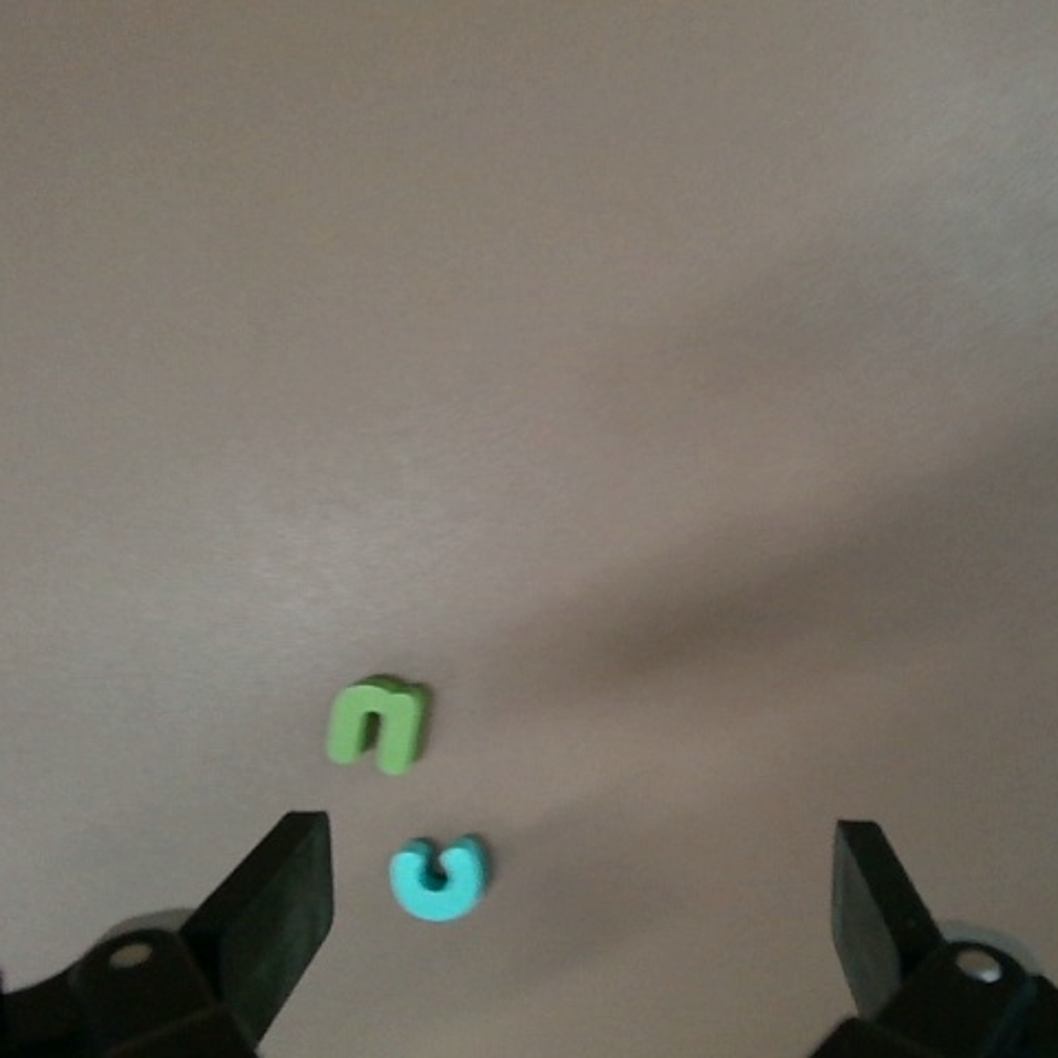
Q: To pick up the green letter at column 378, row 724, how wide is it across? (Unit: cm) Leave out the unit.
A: 2.6
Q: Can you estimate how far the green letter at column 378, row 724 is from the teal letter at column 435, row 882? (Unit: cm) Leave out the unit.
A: 4.9
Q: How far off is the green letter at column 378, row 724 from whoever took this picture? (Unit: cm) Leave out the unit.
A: 24.4
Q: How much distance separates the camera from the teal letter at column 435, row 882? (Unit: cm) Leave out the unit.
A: 24.5
